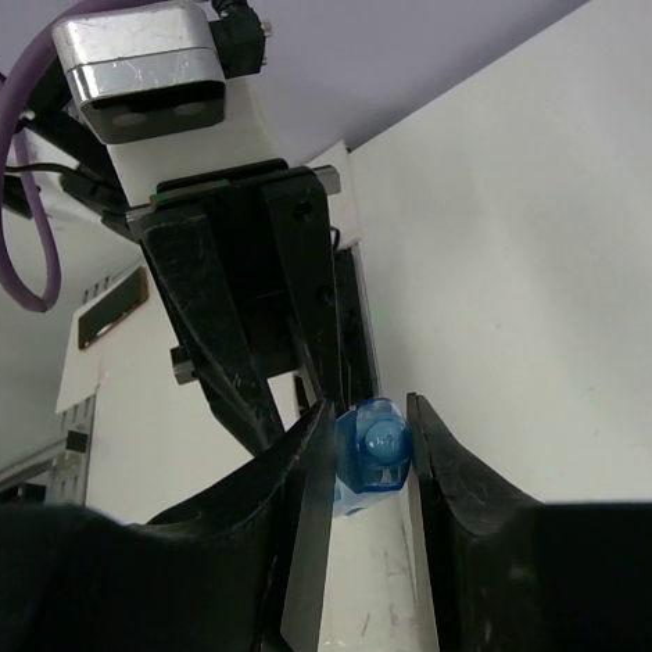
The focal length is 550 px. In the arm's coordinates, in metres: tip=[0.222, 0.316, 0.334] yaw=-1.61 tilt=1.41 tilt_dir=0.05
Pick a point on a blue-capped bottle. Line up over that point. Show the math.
Blue-capped bottle: pixel (372, 430)
Where the gripper would land: (599, 551)
Gap right in the image ≈ 0.007 m (measured in the arm's xy plane; from this camera angle, the point appears left of the landing spot)
Gap up in the image ≈ -0.012 m (measured in the arm's xy plane; from this camera angle, the point appears above the landing spot)
Image right, in the arm's axes = (cos(yaw), sin(yaw)) = (cos(-1.61), sin(-1.61)) = (-0.039, -0.999)
Image up, in the arm's axes = (-sin(yaw), cos(yaw)) = (0.999, -0.039)
Move = gap right × image right + gap up × image up = 0.007 × (-0.039, -0.999) + (-0.012) × (0.999, -0.039) = (-0.012, -0.007) m
Goal = tip + move = (0.222, 0.316) + (-0.012, -0.007) = (0.210, 0.309) m
Distance to move = √((-0.012)² + (-0.007)²) = 0.014 m
Lined up before moving (within 0.02 m)? 0.014 < 0.02, so yes
